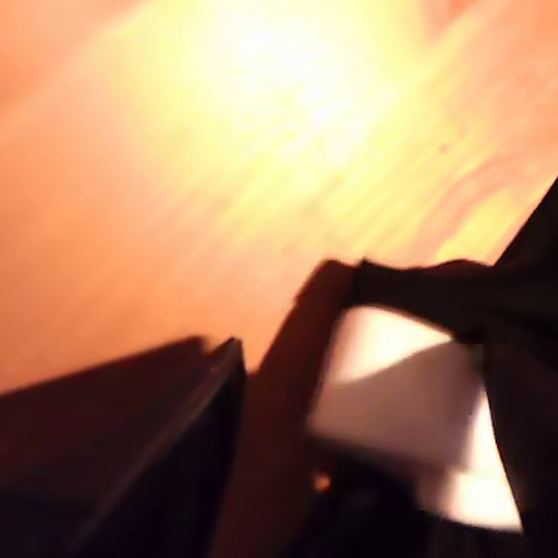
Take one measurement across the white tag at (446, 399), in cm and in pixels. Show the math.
Real size ≈ 2.8 cm
Opposite edges: (403, 475), (472, 355)
Size in pixels = √((472 − 403)² + (475 − 355)²) = 138 px
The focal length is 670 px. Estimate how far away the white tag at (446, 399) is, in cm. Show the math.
Distance from the camera = focal length × real size / size in pixels = 670 × 2.8 / 138 = 13.6 cm
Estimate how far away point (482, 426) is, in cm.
13.5
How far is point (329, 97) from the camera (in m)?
0.15
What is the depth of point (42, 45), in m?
0.13
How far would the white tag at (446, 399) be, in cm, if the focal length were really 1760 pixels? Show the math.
Distance from the camera = focal length × real size / size in pixels = 1760 × 2.8 / 138 = 35.7 cm
